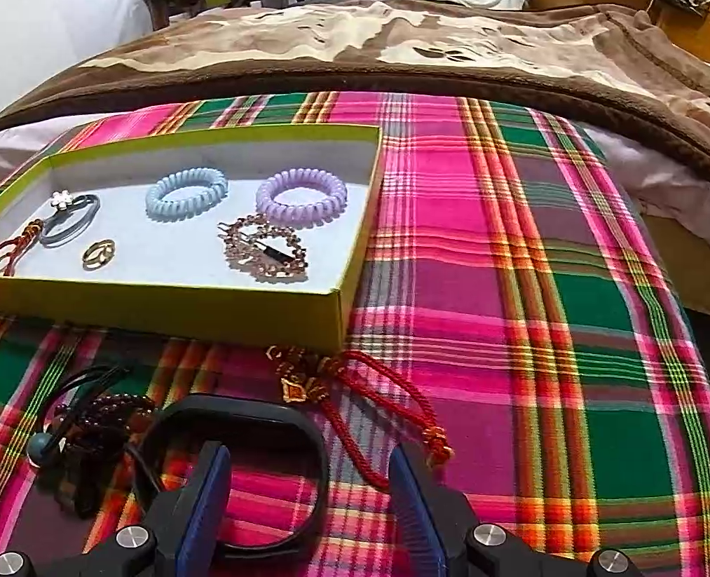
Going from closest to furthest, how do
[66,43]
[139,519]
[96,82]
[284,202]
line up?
[139,519], [284,202], [96,82], [66,43]

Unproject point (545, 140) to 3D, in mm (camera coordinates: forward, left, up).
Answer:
(314, -156, 123)

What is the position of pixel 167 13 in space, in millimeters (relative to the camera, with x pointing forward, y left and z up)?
(2051, 1049, 1718)

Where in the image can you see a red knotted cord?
[392,404]

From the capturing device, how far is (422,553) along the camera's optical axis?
7.7 cm

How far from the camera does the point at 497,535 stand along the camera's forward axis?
0.238ft

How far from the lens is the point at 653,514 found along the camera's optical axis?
112 millimetres

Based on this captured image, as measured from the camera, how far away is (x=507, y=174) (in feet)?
0.89

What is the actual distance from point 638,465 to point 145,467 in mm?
177

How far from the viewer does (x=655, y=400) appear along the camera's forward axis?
146 millimetres

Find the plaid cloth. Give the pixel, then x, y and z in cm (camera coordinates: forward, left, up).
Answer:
[520,296], at (18.9, -7.6, -0.2)

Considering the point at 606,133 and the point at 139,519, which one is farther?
the point at 606,133

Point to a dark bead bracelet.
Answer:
(99, 430)

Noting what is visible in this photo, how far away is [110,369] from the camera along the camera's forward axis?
164 millimetres

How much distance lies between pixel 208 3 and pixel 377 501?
2813mm

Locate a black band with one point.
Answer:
[268,479]

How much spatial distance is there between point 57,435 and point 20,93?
189.0 centimetres

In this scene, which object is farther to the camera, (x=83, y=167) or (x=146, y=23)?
(x=146, y=23)

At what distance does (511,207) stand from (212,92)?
480mm

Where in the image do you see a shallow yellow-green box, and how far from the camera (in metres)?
[141,300], 0.157 metres

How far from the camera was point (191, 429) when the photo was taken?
0.451ft

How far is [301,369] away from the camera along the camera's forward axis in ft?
0.51
